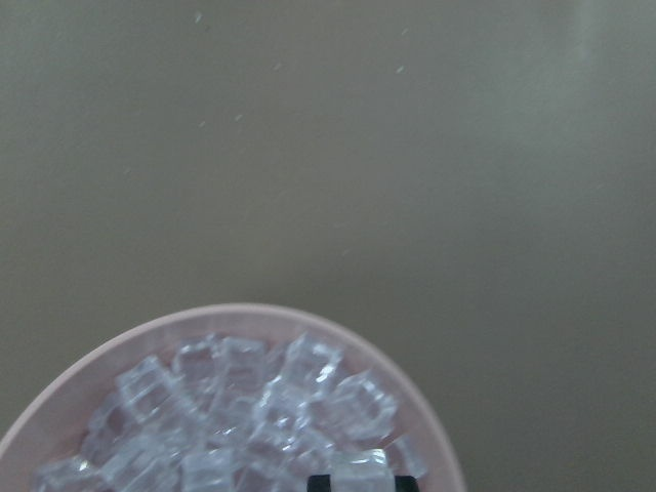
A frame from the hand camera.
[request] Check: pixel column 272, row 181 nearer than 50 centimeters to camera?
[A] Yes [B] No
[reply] A
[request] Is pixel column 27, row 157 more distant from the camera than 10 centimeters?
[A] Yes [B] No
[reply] A
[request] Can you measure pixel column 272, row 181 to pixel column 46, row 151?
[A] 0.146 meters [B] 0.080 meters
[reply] A
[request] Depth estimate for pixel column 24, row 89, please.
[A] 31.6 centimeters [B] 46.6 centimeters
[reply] A
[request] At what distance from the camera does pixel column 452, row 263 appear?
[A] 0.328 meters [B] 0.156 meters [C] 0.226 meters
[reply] A
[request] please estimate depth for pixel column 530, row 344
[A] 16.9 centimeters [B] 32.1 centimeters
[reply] B
